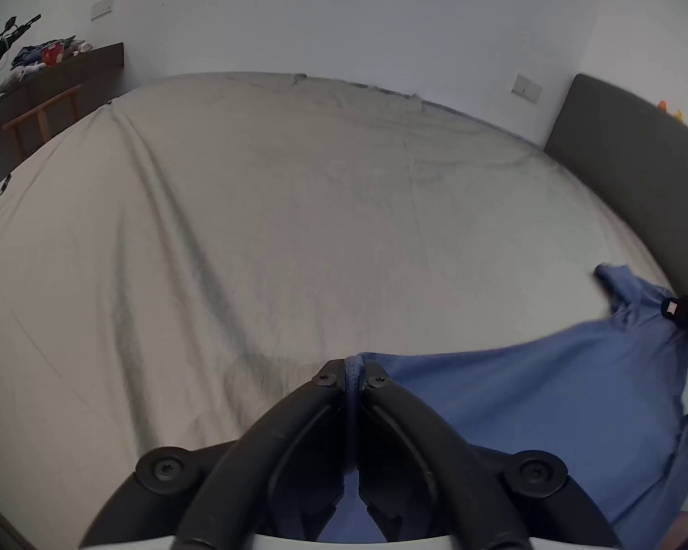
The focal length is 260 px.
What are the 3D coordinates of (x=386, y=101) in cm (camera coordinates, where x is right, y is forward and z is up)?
(14.5, 76.0, 60.3)

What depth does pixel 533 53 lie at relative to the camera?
0.667 m

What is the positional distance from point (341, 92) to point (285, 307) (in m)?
0.818

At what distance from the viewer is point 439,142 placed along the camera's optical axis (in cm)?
54.4

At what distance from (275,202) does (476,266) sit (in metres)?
0.241

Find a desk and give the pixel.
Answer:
(52, 90)

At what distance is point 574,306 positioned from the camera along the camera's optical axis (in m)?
0.259

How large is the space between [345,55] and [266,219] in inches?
39.27

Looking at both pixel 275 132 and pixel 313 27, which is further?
pixel 313 27

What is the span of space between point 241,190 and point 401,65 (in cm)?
100.8

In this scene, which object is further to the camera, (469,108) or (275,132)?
(469,108)

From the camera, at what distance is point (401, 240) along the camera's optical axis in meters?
0.277

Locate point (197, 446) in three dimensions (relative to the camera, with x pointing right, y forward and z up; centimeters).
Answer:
(-9.0, 12.3, -10.8)

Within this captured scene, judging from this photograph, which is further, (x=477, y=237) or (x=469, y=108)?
(x=469, y=108)

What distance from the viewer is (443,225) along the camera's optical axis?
31.1 centimetres

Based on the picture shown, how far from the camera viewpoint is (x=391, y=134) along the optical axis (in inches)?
19.93

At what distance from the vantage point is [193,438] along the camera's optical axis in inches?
4.93

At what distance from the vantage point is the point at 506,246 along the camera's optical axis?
12.24 inches
